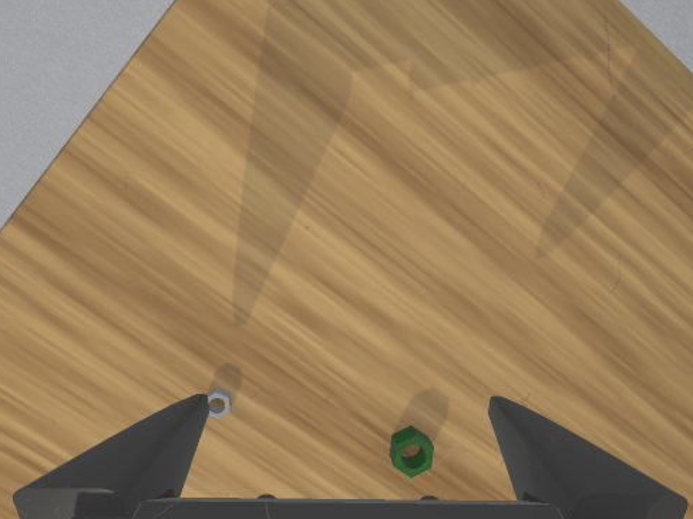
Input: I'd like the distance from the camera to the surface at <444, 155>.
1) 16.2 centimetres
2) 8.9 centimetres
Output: 1
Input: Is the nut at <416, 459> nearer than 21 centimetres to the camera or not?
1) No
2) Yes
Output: 2
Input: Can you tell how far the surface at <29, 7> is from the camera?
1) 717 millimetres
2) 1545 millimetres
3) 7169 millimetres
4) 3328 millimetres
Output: 1
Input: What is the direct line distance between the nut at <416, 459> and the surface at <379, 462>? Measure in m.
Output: 0.016 metres
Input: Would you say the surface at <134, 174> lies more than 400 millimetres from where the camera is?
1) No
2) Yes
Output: 1
